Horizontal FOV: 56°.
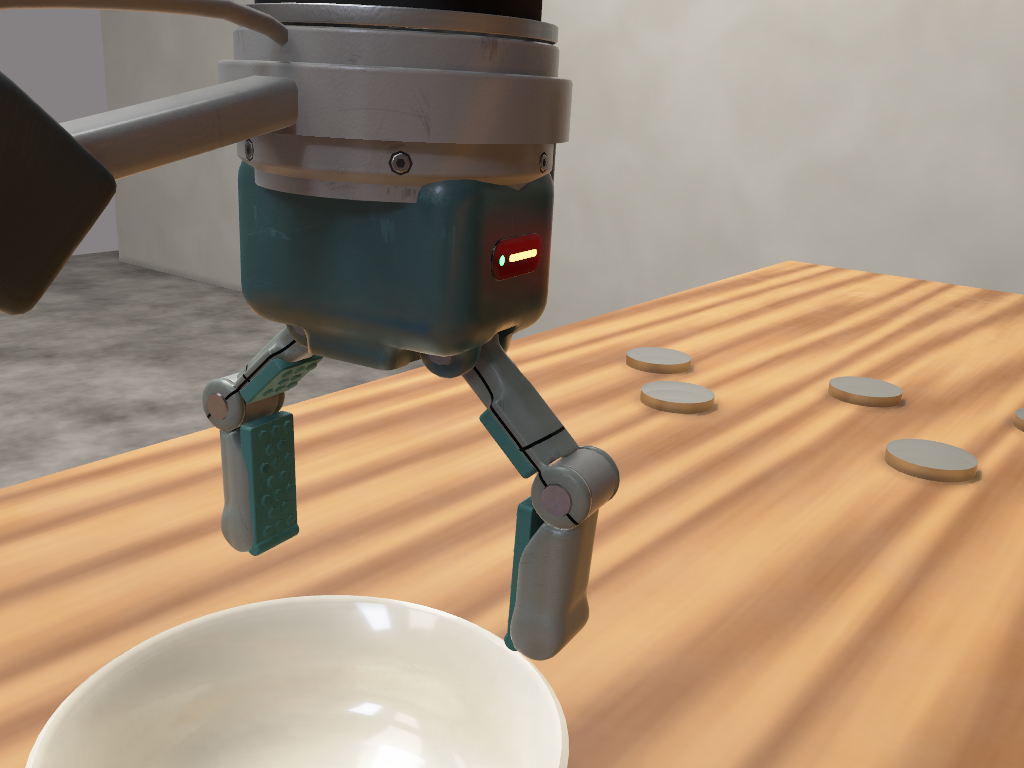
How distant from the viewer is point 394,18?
0.161m

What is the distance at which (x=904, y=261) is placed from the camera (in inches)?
103.76

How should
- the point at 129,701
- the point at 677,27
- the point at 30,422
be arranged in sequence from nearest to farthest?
the point at 129,701, the point at 30,422, the point at 677,27

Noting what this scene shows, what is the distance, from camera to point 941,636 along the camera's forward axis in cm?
41.4

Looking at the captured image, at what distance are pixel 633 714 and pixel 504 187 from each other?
237 millimetres

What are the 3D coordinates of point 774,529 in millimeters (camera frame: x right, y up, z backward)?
(139, -77, -509)

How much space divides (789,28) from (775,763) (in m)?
2.706

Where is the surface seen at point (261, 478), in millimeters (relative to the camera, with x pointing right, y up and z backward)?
(-61, -23, -234)

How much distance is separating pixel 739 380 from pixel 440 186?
63.4cm

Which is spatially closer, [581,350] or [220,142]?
[220,142]

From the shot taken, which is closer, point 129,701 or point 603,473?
point 603,473

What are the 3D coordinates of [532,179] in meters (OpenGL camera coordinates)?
(0.004, 0.040, -0.188)

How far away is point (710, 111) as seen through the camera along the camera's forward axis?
2.883 metres

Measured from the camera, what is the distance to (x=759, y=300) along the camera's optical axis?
3.551ft

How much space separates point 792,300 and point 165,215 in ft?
13.730

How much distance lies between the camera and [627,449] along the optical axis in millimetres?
613

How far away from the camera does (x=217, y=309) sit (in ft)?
13.463

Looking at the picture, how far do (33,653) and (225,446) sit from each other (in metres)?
0.201

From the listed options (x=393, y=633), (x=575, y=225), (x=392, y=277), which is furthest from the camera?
(x=575, y=225)

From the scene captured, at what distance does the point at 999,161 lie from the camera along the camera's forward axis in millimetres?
2444

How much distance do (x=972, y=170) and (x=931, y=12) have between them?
41.9cm

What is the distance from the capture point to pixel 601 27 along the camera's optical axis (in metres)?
3.044

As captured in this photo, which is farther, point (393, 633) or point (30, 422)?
point (30, 422)
